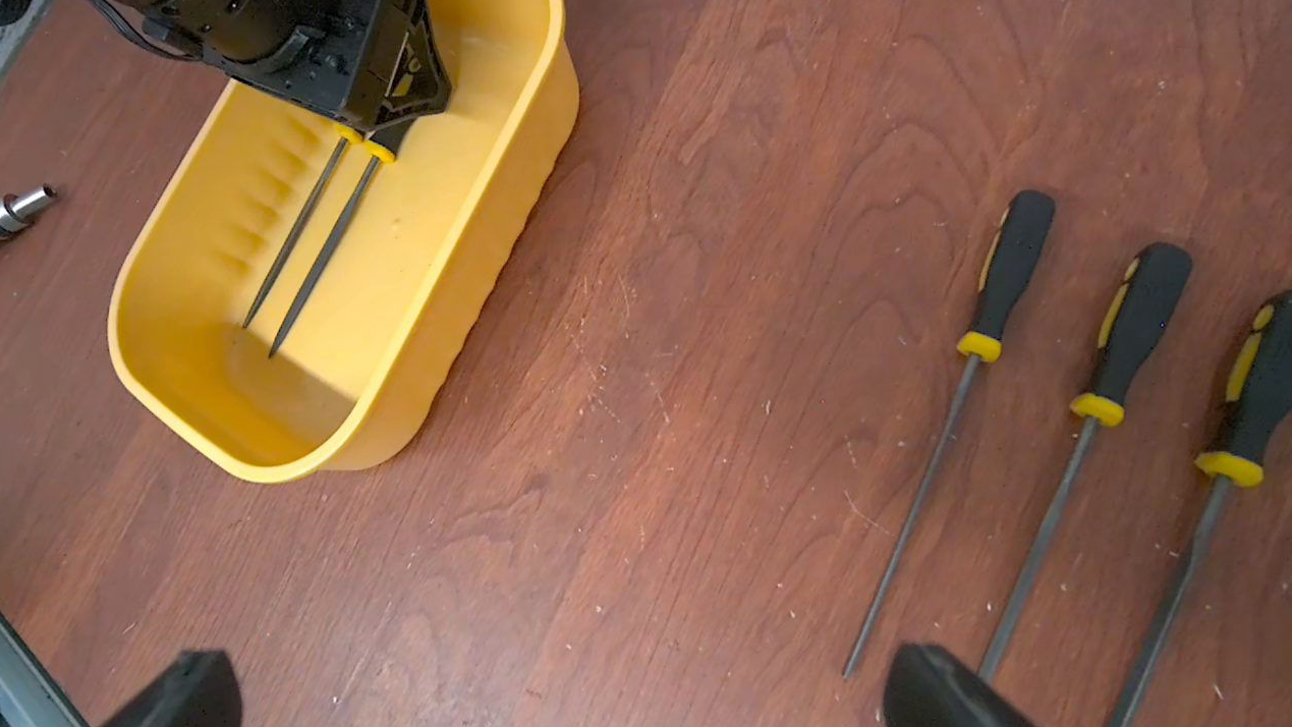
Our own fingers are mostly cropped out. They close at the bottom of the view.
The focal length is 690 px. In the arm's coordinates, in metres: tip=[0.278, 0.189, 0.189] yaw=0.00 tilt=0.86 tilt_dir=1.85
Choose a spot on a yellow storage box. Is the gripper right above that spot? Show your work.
Yellow storage box: at (519, 201)
Going straight down, the gripper lands at: (719, 616)
Offset right in the picture ≈ -0.075 m
Offset up in the picture ≈ 0.162 m
Picture right, in the arm's axes = (cos(yaw), sin(yaw)) = (cos(0.00), sin(0.00)) = (1.000, 0.000)
Picture up, in the arm's axes = (-sin(yaw), cos(yaw)) = (0.000, 1.000)
Move = offset right × picture right + offset up × picture up = -0.075 × (1.000, 0.000) + 0.162 × (0.000, 1.000) = (-0.075, 0.162) m
New position = tip + move = (0.278, 0.189) + (-0.075, 0.162) = (0.203, 0.351) m
Length of the move = √((-0.075)² + 0.162²) = 0.179 m
Lined up (within 0.02 m)? 0.179 ≥ 0.02, so no
